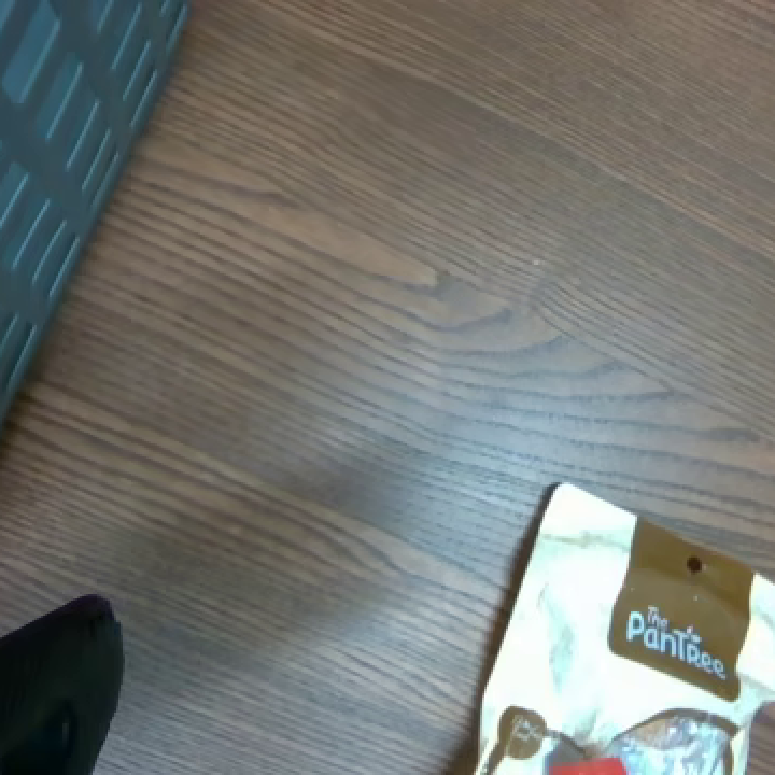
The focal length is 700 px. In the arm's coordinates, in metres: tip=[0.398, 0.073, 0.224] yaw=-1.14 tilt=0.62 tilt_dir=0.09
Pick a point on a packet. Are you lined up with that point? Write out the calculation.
Packet: at (655, 636)
Spot straight below the gripper: (358, 523)
Offset right in the image ≈ 0.132 m
Offset up in the image ≈ -0.050 m
Image right, in the arm's axes = (cos(yaw), sin(yaw)) = (cos(-1.14), sin(-1.14)) = (0.418, -0.909)
Image up, in the arm's axes = (-sin(yaw), cos(yaw)) = (0.909, 0.418)
Move = offset right × image right + offset up × image up = 0.132 × (0.418, -0.909) + (-0.050) × (0.909, 0.418) = (0.010, -0.141) m
Target = tip + move = (0.398, 0.073) + (0.010, -0.141) = (0.408, -0.068) m
Distance to move = √(0.010² + (-0.141)²) = 0.141 m
Lined up (within 0.02 m)? 0.141 ≥ 0.02, so no
